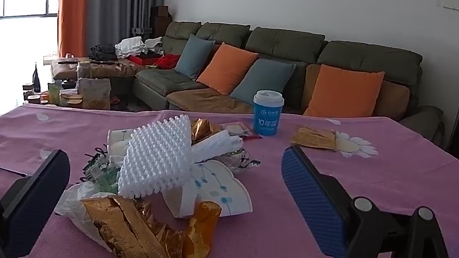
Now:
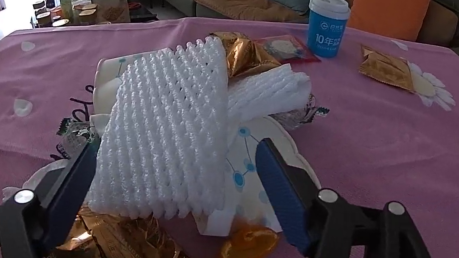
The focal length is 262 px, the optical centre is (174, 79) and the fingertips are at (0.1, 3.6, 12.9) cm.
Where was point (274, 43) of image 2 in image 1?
[228, 127]
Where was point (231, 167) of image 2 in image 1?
[193, 177]
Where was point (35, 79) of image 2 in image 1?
[55, 139]
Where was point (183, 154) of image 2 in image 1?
[166, 169]
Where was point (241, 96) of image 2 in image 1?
[199, 147]
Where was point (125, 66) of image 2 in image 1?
[129, 133]
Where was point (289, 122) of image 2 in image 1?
[231, 166]
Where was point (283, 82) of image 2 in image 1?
[222, 138]
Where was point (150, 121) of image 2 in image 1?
[148, 156]
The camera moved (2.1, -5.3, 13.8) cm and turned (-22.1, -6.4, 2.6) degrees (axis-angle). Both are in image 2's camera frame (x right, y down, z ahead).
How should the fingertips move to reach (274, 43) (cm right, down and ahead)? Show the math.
Same point in image 1: (228, 127)
Lens distortion: too large to triangulate
Depth ≈ 33.5 cm
Right of the camera ≈ 13.6 cm
Down from the camera ≈ -4.9 cm
Offset = (right, down, depth) - fingertips = (13.6, -4.9, 33.5) - (0.1, 3.6, 12.9) = (13.5, -8.5, 20.6) cm
Between the fingers? no
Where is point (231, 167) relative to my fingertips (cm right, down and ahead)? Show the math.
Same point in image 1: (193, 177)
Lens distortion: small
With the camera's turn undone = (193, 177) rotated by (22.1, 6.4, -2.6) degrees = (223, 71)
Disparity in y = 71 - 167 = -96 px
Pixels from centre = 71 - 79 = -8 px
Depth = (focal length * move down - pixels from centre * move ahead) / disparity = (262 * (-5.3) - (-8) * 13.8) / (-96) = (-1388.6 - (-110.4)) / (-96) = -1278.2 / (-96) = 13.3 cm
Right of the camera ≈ 3.1 cm
Down from the camera ≈ 4.7 cm
Offset = (right, down, depth) - fingertips = (3.1, 4.7, 13.3) - (0.1, 3.6, 12.9) = (3.0, 1.1, 0.4) cm
Between the fingers? maybe
